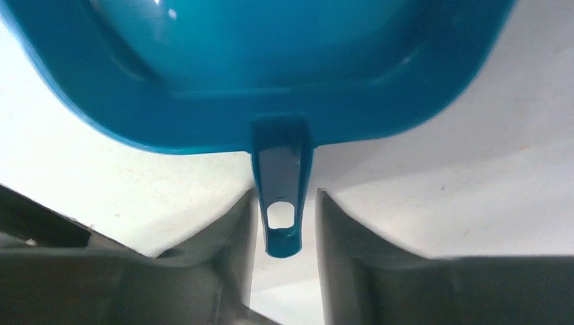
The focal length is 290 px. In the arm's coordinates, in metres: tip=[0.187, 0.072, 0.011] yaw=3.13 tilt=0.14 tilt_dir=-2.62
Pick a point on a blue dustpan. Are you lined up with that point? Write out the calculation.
Blue dustpan: pixel (269, 78)
Going straight down, the gripper lands at: (286, 195)
Gap right in the image: about -0.006 m
Gap up in the image: about 0.067 m
Image right, in the arm's axes = (cos(yaw), sin(yaw)) = (cos(3.13), sin(3.13)) = (-1.000, 0.012)
Image up, in the arm's axes = (-sin(yaw), cos(yaw)) = (-0.012, -1.000)
Move = gap right * image right + gap up * image up = -0.006 * (-1.000, 0.012) + 0.067 * (-0.012, -1.000) = (0.005, -0.067) m
Goal = tip + move = (0.187, 0.072) + (0.005, -0.067) = (0.192, 0.005) m
Distance to move = sqrt(0.005^2 + (-0.067)^2) = 0.067 m
Lined up (within 0.02 m)? 0.067 >= 0.02, so no
